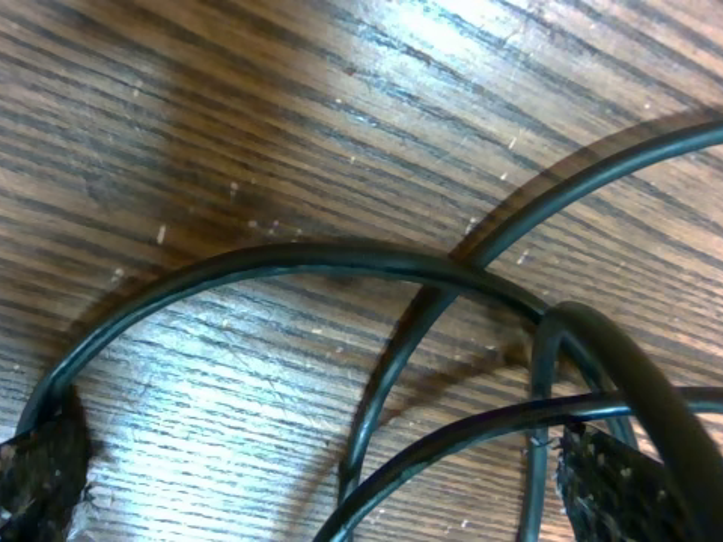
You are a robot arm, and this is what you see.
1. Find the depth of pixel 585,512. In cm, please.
About 9.0 cm.
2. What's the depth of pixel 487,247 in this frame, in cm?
About 9.0 cm.
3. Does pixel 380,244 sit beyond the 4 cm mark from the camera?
Yes.
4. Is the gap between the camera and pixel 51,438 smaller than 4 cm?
No.
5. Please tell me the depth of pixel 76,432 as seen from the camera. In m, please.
About 0.089 m.
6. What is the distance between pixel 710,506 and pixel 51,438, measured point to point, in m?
About 0.093 m.
